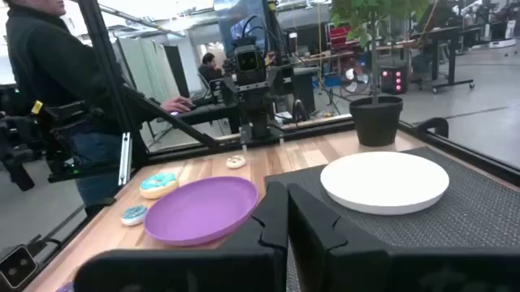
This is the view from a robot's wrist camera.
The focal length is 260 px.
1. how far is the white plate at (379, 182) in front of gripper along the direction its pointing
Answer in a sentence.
Depth-wise, along the approach, the white plate at (379, 182) lies in front of the fingers by 305 mm.
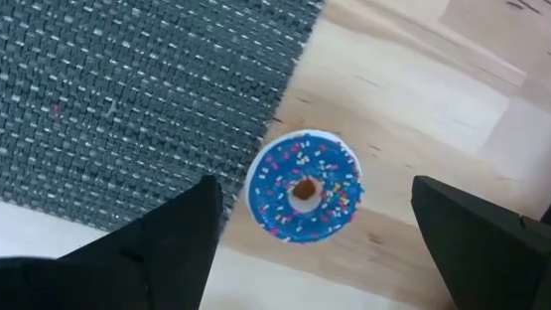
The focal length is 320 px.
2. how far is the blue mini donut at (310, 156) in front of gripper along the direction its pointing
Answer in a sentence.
Depth-wise, along the approach, the blue mini donut at (310, 156) lies in front of the fingers by 20 mm.
